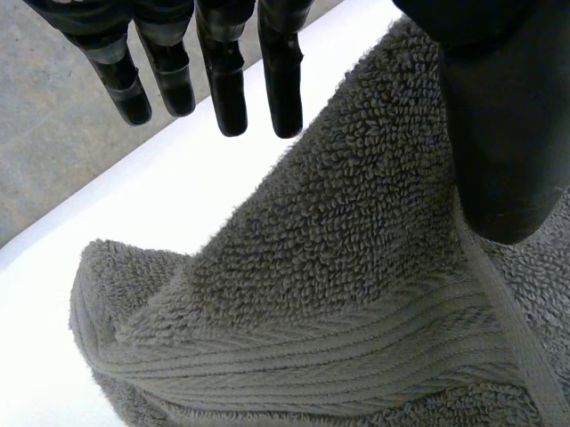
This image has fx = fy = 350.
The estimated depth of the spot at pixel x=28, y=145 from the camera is 0.57 meters.
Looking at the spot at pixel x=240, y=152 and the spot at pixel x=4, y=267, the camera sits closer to the spot at pixel x=240, y=152.
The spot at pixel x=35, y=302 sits 0.36 meters from the camera.
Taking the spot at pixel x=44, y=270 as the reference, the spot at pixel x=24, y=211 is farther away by 0.20 meters.
